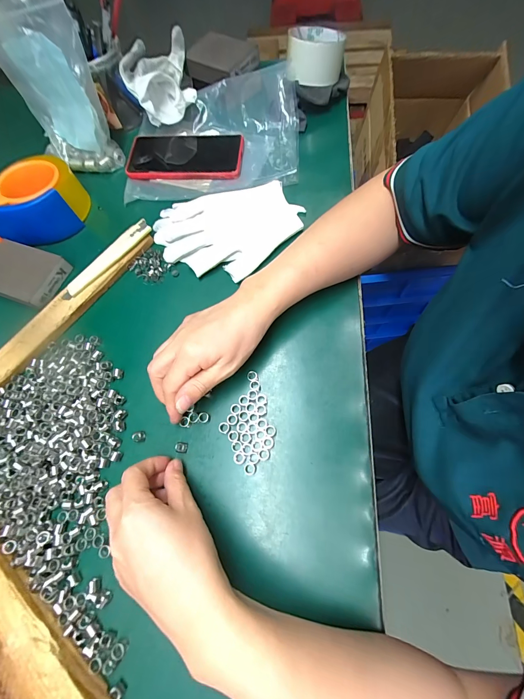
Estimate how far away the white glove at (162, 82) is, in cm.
44.4
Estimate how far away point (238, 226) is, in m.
0.36
